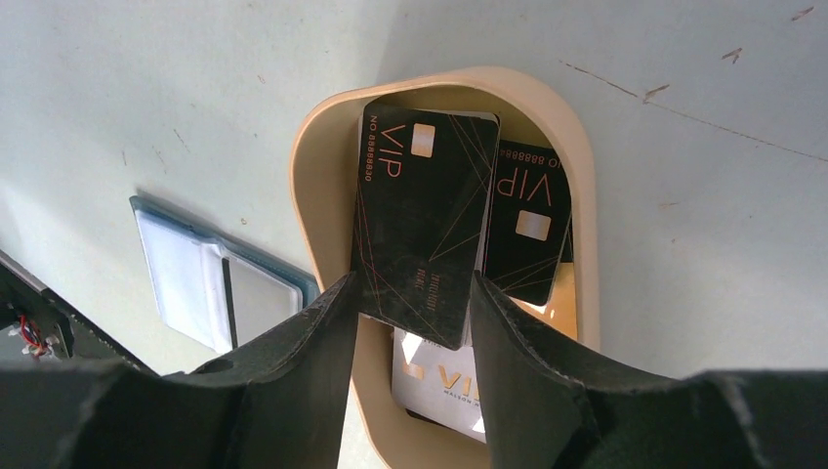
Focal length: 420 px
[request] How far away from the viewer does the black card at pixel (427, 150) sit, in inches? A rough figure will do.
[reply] Estimated at 6 inches.
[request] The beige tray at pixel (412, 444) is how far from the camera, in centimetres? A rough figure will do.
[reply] 21 centimetres.
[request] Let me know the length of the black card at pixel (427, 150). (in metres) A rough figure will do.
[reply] 0.08 metres.
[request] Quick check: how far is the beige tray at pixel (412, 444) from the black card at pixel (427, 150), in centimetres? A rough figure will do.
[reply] ~15 centimetres
